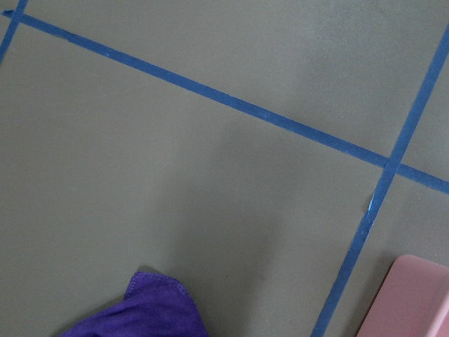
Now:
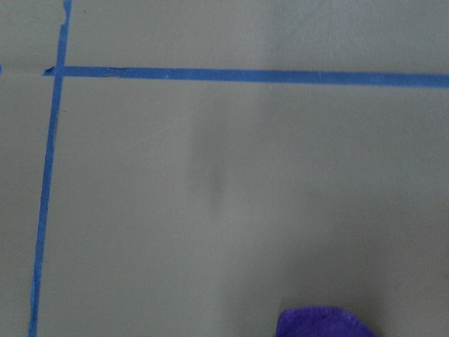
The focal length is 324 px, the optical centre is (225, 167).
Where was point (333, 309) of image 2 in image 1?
[175, 281]
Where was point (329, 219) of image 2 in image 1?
[196, 211]
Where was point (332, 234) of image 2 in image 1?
[194, 224]
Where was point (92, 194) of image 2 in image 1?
[13, 132]
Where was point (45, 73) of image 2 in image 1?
[4, 13]
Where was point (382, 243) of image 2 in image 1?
[227, 241]
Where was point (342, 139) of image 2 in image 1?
[225, 153]
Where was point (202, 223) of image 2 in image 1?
[98, 185]
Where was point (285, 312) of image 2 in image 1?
[138, 273]
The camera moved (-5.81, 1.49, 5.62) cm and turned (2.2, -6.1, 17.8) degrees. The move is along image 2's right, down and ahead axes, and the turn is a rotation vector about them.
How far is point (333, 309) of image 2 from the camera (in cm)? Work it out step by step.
Match in image 1: (175, 281)
Lens distortion: small
Without the rotation = (175, 281) rotated by (-2.2, 6.1, -17.8) degrees = (248, 299)
Shift in x = 248 − 333 = -85 px
Pixels from centre = 248 − 225 = 23 px
Depth = (focal length × move right − pixels from centre × move ahead) ÷ shift = (324 × (-5.81) − 23 × 5.62) ÷ (-85) = (-1882.44 − 129.26) ÷ (-85) = -2011.7 ÷ (-85) = 23.7 cm
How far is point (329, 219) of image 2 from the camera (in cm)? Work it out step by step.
Match in image 1: (196, 211)
Lens distortion: small
Without the rotation = (196, 211) rotated by (-2.2, 6.1, -17.8) degrees = (247, 225)
Shift in x = 247 − 329 = -82 px
Pixels from centre = 247 − 225 = 22 px
Depth = (focal length × move right − pixels from centre × move ahead) ÷ shift = (324 × (-5.81) − 22 × 5.62) ÷ (-82) = (-1882.44 − 123.64) ÷ (-82) = -2006.08 ÷ (-82) = 24.5 cm
